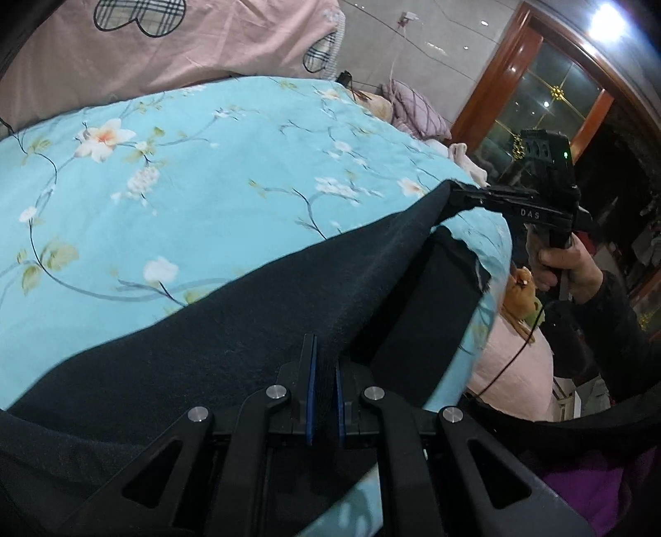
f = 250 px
the spot at pixel x=497, y=115 z-depth (millimetres): 1274
the spot at pixel x=440, y=93 depth (millimetres): 1285
the spot at pixel x=170, y=179 to the spot at pixel x=504, y=111 dist (millimetres): 2259
3D dist the spot at pixel x=440, y=93 to the spot at pixel x=497, y=115 (millimetres): 496
the spot at pixel x=139, y=355 z-depth (millimetres): 142
camera depth of the spot at pixel x=170, y=179 (millimetres): 251
range to the spot at pixel x=122, y=255 (millimetres): 186
estimated depth of the spot at pixel x=504, y=111 (millimetres): 1301
